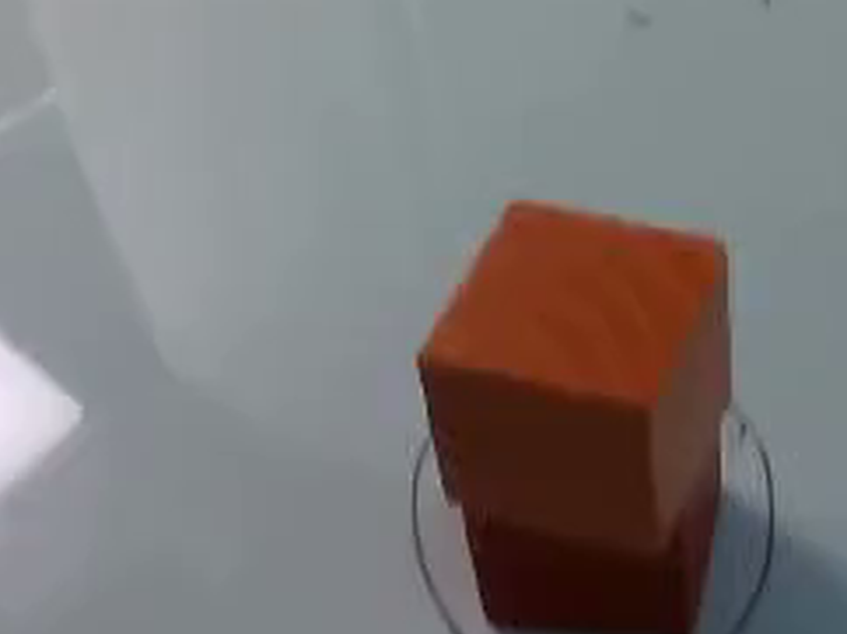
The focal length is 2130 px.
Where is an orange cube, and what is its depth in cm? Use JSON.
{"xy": [575, 355], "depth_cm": 41.5}
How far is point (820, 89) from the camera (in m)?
0.635
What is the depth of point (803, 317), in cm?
56.2
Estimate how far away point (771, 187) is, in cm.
60.1
